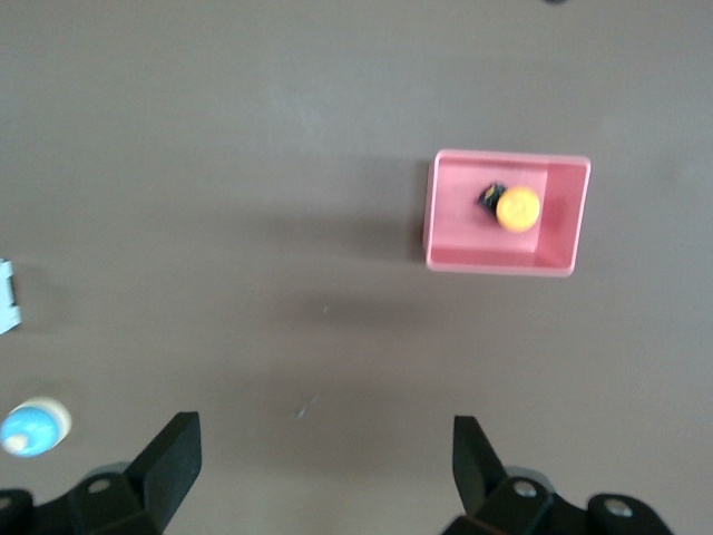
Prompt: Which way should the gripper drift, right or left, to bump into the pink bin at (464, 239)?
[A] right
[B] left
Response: A

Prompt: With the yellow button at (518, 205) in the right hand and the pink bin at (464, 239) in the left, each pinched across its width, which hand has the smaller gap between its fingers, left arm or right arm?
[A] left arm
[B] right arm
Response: B

